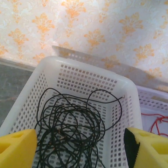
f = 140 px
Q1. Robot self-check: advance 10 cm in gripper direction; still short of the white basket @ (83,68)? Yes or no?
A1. yes

